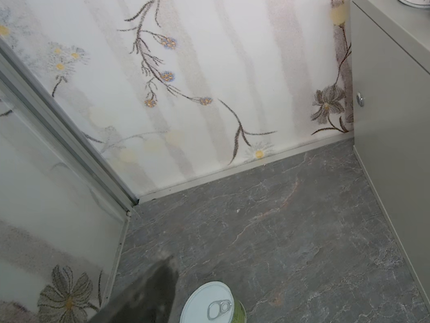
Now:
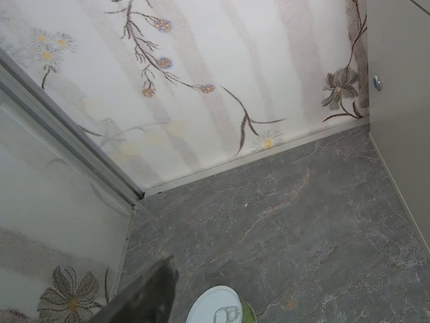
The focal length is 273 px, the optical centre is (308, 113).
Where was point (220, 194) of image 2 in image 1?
[213, 201]
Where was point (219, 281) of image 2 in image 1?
[212, 280]
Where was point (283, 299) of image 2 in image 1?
[271, 296]
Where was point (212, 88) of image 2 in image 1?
[210, 100]
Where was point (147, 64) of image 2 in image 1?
[151, 77]
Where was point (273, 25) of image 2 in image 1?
[268, 46]
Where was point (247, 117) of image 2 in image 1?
[241, 128]
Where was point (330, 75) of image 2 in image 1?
[318, 92]
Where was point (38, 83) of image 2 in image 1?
[49, 91]
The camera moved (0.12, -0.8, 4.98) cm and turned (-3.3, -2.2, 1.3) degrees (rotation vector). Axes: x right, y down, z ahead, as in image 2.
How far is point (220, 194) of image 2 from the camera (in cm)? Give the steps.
In image 1: (213, 201)
Lens distortion: small, but non-square pixels can throw off triangulation
Estimated depth ≈ 55.1 cm
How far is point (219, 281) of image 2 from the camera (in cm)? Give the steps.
In image 1: (212, 280)
Lens distortion: small, but non-square pixels can throw off triangulation
Estimated depth ≈ 43.7 cm
